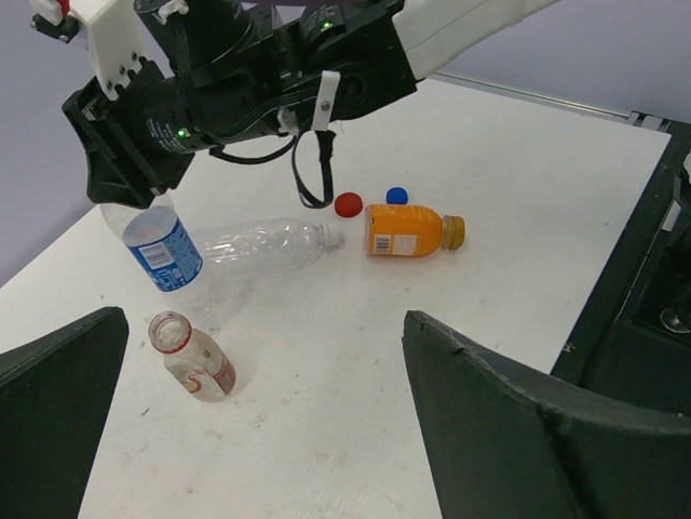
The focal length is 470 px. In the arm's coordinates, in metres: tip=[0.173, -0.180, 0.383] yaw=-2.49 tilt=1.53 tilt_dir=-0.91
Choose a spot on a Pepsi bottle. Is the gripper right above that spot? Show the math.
Pepsi bottle: pixel (162, 251)
Going straight down, the gripper lands at: (345, 517)
Error right in the image ≈ -0.152 m
Error up in the image ≈ 0.210 m
Image right, in the arm's axes = (cos(yaw), sin(yaw)) = (cos(-2.49), sin(-2.49)) = (-0.795, -0.606)
Image up, in the arm's axes = (-sin(yaw), cos(yaw)) = (0.606, -0.795)
Move = error right × image right + error up × image up = -0.152 × (-0.795, -0.606) + 0.210 × (0.606, -0.795) = (0.248, -0.075) m
Goal = tip + move = (0.173, -0.180) + (0.248, -0.075) = (0.421, -0.255) m
Length of the move = √(0.248² + (-0.075)²) = 0.259 m
Lined up (within 0.02 m)? 0.259 ≥ 0.02, so no
